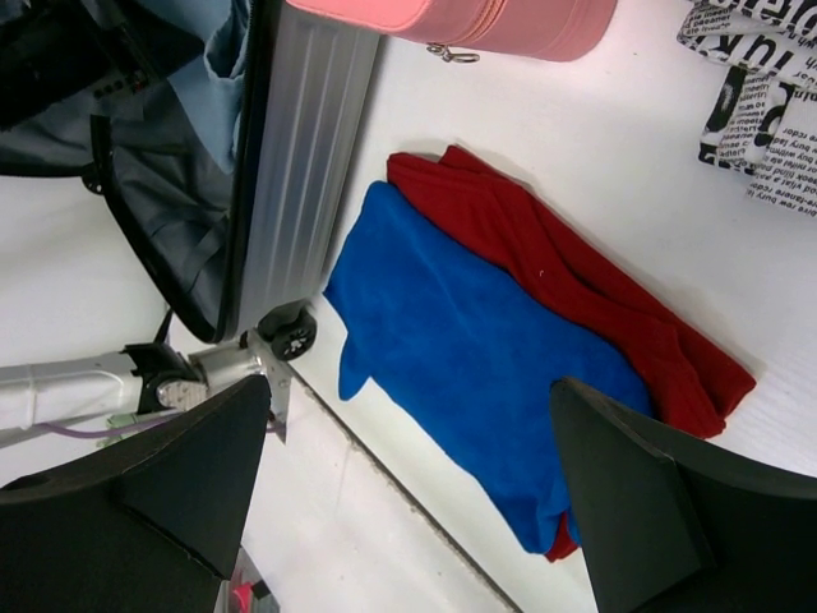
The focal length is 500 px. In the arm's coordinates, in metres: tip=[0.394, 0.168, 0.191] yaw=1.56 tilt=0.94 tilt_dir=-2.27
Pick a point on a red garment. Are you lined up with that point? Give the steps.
Red garment: pixel (696, 383)
Spot straight below the gripper: (668, 272)
Gap right in the image ≈ 0.032 m
Gap up in the image ≈ -0.048 m
Image right, in the arm's axes = (cos(yaw), sin(yaw)) = (cos(1.56), sin(1.56)) = (0.011, 1.000)
Image up, in the arm's axes = (-sin(yaw), cos(yaw)) = (-1.000, 0.011)
Move = gap right × image right + gap up × image up = 0.032 × (0.011, 1.000) + (-0.048) × (-1.000, 0.011) = (0.048, 0.031) m
Goal = tip + move = (0.394, 0.168) + (0.048, 0.031) = (0.442, 0.199) m
Length of the move = √(0.048² + 0.031²) = 0.057 m
Lined up (within 0.02 m)? 0.057 ≥ 0.02, so no
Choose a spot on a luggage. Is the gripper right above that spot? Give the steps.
Luggage: pixel (557, 31)
Spot straight below the gripper: (668, 272)
Gap right in the image ≈ -0.056 m
Gap up in the image ≈ 0.123 m
Image right, in the arm's axes = (cos(yaw), sin(yaw)) = (cos(1.56), sin(1.56)) = (0.011, 1.000)
Image up, in the arm's axes = (-sin(yaw), cos(yaw)) = (-1.000, 0.011)
Move = gap right × image right + gap up × image up = -0.056 × (0.011, 1.000) + 0.123 × (-1.000, 0.011) = (-0.124, -0.055) m
Goal = tip + move = (0.394, 0.168) + (-0.124, -0.055) = (0.270, 0.113) m
Length of the move = √((-0.124)² + (-0.055)²) = 0.136 m
Lined up (within 0.02 m)? 0.136 ≥ 0.02, so no
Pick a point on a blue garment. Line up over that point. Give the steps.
Blue garment: pixel (464, 350)
Spot straight below the gripper: (668, 272)
Gap right in the image ≈ -0.127 m
Gap up in the image ≈ -0.077 m
Image right, in the arm's axes = (cos(yaw), sin(yaw)) = (cos(1.56), sin(1.56)) = (0.011, 1.000)
Image up, in the arm's axes = (-sin(yaw), cos(yaw)) = (-1.000, 0.011)
Move = gap right × image right + gap up × image up = -0.127 × (0.011, 1.000) + (-0.077) × (-1.000, 0.011) = (0.076, -0.128) m
Goal = tip + move = (0.394, 0.168) + (0.076, -0.128) = (0.470, 0.040) m
Length of the move = √(0.076² + (-0.128)²) = 0.149 m
Lined up before moving (within 0.02 m)? 0.149 ≥ 0.02, so no
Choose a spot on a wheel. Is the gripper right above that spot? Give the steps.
Wheel: pixel (290, 341)
Spot straight below the gripper: (668, 272)
Gap right in the image ≈ -0.381 m
Gap up in the image ≈ -0.140 m
Image right, in the arm's axes = (cos(yaw), sin(yaw)) = (cos(1.56), sin(1.56)) = (0.011, 1.000)
Image up, in the arm's axes = (-sin(yaw), cos(yaw)) = (-1.000, 0.011)
Move = gap right × image right + gap up × image up = -0.381 × (0.011, 1.000) + (-0.140) × (-1.000, 0.011) = (0.136, -0.383) m
Goal = tip + move = (0.394, 0.168) + (0.136, -0.383) = (0.530, -0.215) m
Length of the move = √(0.136² + (-0.383)²) = 0.406 m
Lined up (within 0.02 m)? 0.406 ≥ 0.02, so no
